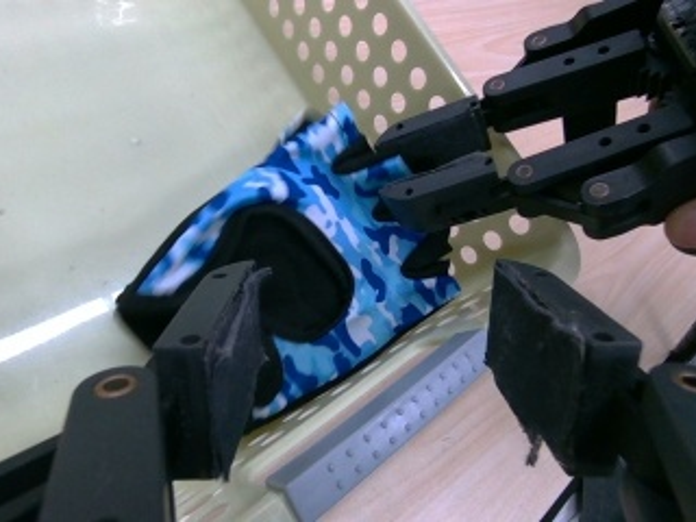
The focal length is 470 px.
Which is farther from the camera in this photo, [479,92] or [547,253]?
[479,92]

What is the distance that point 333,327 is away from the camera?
0.584ft

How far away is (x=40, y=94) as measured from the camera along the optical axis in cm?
20.0

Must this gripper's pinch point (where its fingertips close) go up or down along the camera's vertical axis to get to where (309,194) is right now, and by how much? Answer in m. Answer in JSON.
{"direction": "up", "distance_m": 0.032}

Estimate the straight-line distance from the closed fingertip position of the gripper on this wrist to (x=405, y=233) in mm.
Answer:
88

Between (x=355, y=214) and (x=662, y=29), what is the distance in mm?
117

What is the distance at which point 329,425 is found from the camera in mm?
132

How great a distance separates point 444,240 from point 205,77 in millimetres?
148

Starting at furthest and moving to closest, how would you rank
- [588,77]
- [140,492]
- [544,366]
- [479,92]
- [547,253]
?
[479,92] → [547,253] → [588,77] → [544,366] → [140,492]

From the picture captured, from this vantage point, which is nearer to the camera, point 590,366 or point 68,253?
point 590,366

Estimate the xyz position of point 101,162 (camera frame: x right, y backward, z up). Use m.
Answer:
(-0.107, -0.201, 0.043)

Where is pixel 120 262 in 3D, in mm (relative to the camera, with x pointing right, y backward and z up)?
(-92, -189, 0)

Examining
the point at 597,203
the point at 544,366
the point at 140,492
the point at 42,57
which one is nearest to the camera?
the point at 140,492

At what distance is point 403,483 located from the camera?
0.667ft

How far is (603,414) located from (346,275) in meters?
0.117

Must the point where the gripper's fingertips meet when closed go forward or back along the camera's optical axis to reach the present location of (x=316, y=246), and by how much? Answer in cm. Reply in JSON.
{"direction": "forward", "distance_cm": 6.1}

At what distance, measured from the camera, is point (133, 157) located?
0.682 ft

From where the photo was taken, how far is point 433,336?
0.166 metres

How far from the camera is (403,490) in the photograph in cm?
20.2

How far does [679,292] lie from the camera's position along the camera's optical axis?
0.346 meters

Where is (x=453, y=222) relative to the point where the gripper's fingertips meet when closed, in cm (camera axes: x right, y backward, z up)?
(3.0, -5.5, 2.1)

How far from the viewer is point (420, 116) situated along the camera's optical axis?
178 mm

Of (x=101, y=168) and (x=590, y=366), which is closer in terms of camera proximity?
(x=590, y=366)

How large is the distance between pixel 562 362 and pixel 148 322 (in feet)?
0.468

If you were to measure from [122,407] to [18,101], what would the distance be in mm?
193

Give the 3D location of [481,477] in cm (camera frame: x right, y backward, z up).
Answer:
(6.3, -22.1, -10.1)

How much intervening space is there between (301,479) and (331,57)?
0.198m
